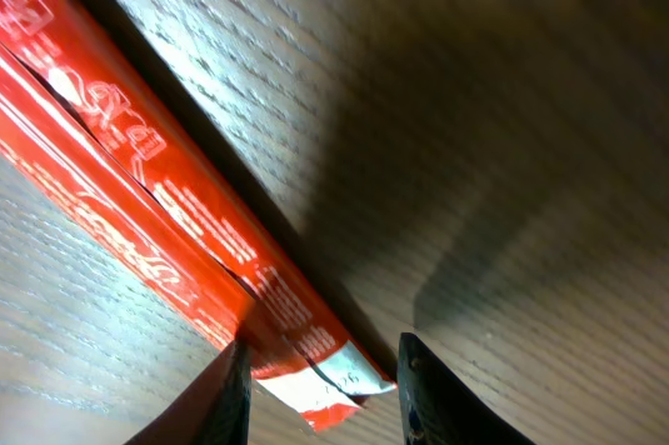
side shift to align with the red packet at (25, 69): Left 4 cm
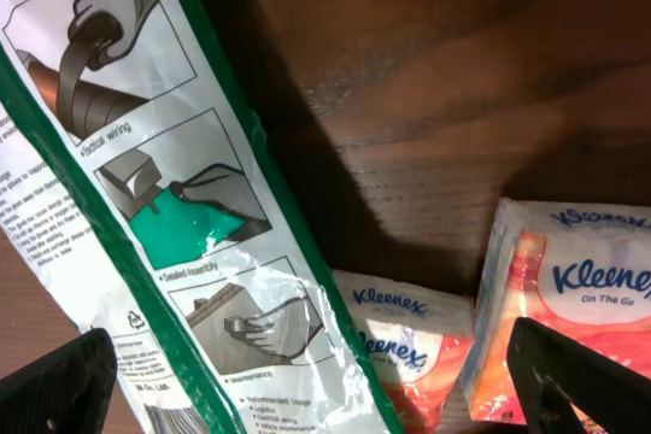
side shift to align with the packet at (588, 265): Right 8 cm
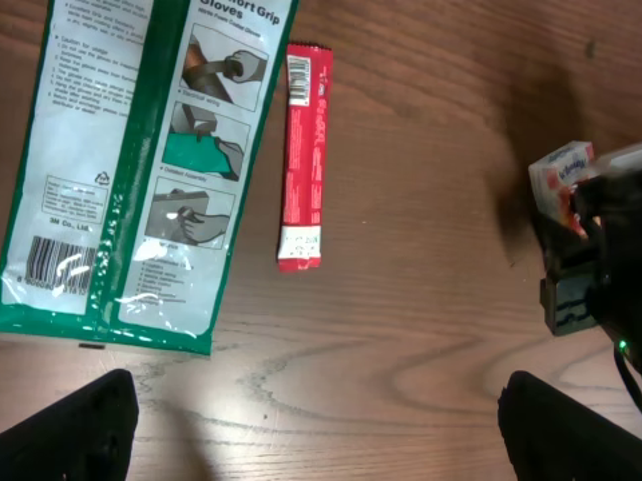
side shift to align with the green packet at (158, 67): Left 9 cm
